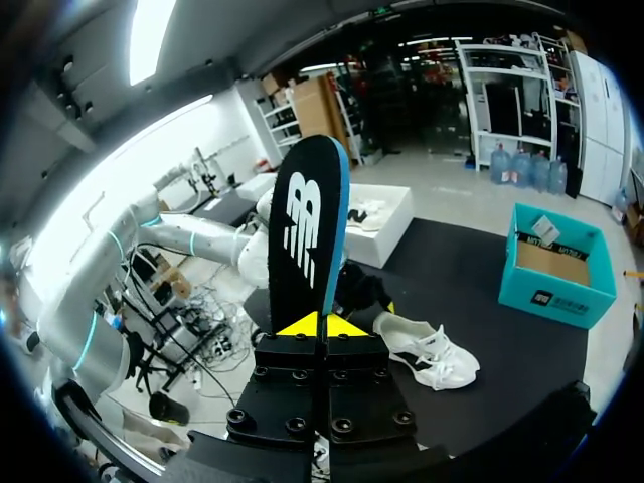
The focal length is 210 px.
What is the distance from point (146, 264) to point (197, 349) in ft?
9.494

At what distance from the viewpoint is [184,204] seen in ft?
9.818

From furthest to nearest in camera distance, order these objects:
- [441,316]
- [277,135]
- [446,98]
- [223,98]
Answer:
[277,135]
[223,98]
[446,98]
[441,316]

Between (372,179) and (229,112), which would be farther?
(229,112)

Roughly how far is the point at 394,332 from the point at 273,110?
5.604 m

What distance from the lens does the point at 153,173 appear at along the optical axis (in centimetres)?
324.1

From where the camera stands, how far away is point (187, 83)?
304.1 cm

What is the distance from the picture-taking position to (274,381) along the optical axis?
0.220ft

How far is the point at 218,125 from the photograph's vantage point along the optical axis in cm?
400.8

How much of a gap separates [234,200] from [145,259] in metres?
2.934

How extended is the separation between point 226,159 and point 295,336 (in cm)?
513.9

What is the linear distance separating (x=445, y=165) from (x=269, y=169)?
4.097 meters

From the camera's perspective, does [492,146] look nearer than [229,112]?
Yes

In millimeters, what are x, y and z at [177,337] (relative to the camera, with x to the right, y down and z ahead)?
(-1271, 873, 1384)

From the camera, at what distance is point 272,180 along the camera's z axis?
5.848 ft

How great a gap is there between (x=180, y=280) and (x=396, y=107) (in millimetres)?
4912

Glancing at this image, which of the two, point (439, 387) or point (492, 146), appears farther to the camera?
point (492, 146)

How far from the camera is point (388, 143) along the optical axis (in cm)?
407.0

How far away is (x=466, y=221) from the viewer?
174.5 centimetres

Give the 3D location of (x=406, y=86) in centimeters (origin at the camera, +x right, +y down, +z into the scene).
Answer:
(153.6, -282.7, 302.9)

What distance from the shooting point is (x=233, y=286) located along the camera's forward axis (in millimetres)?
2216

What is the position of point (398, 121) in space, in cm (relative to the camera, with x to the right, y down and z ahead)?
(164.2, -253.6, 395.9)

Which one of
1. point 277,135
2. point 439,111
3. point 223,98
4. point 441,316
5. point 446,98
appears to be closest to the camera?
point 441,316
